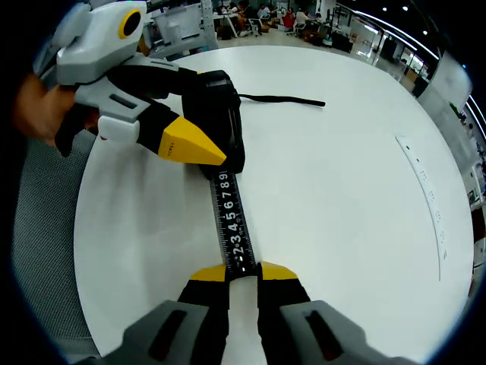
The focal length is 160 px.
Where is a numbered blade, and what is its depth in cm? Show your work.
Position in the image: (237, 251)
Edge pixels: (217, 228), (245, 221)
Apparent size = sqrt((245 - 217)^2 + (228 - 221)^2) = 29 px
Physical size ≈ 2.2 cm
Distance = focal length * physical size / apparent size = 160 * 2.2 / 29 = 12.1 cm
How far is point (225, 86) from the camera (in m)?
0.103
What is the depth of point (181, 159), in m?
0.105
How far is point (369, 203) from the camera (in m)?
0.141
